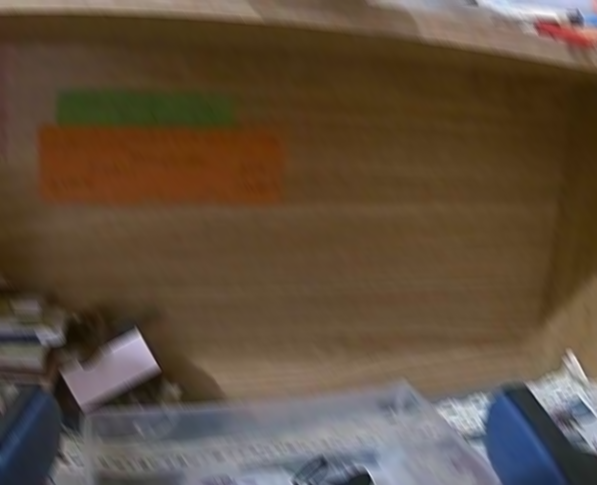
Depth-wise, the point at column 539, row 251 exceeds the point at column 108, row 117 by 159 millimeters.
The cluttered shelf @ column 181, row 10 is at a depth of 223 millimeters.
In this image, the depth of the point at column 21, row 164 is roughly 417 millimeters.
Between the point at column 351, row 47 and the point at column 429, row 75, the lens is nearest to the point at column 351, row 47.
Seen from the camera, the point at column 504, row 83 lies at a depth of 518 millimeters.
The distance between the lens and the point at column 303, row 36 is 293 millimeters.
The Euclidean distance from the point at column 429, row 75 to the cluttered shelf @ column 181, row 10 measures 327 millimeters.
